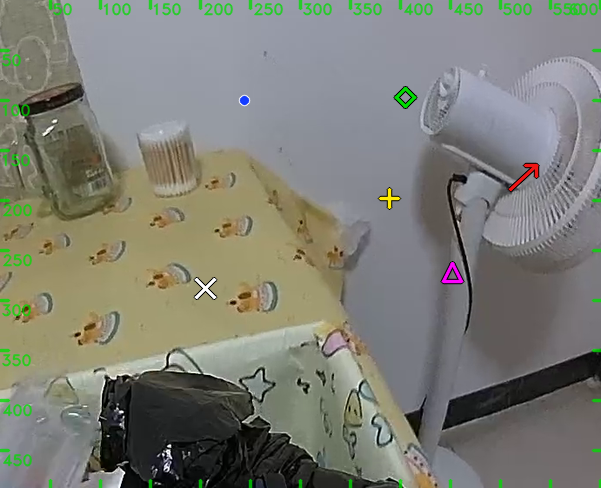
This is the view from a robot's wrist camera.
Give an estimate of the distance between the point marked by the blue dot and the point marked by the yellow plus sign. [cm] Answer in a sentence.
Measured in 3D, the distance from the point marked by the blue dot to the point marked by the yellow plus sign is 27.0 centimeters.

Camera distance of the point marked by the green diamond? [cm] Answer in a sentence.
The camera sees the point marked by the green diamond at a depth of 75.1 centimeters.

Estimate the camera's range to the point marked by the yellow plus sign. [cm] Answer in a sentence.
The point marked by the yellow plus sign sits 81.8 centimeters from the camera.

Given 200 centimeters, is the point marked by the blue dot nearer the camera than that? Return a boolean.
True

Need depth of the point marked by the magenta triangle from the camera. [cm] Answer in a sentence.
The point marked by the magenta triangle sits 73.2 centimeters from the camera.

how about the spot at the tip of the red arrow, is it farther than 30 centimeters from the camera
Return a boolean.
True

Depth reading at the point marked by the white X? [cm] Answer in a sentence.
As far as I can tell, the point marked by the white X is 40.5 centimeters from the camera.

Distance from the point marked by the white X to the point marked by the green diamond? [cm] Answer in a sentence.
A string stretched from the point marked by the green diamond to the point marked by the white X would measure 48.2 centimeters.

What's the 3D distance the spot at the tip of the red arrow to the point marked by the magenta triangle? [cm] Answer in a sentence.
Measured point to point, the spot at the tip of the red arrow and the point marked by the magenta triangle are 19.9 centimeters apart.

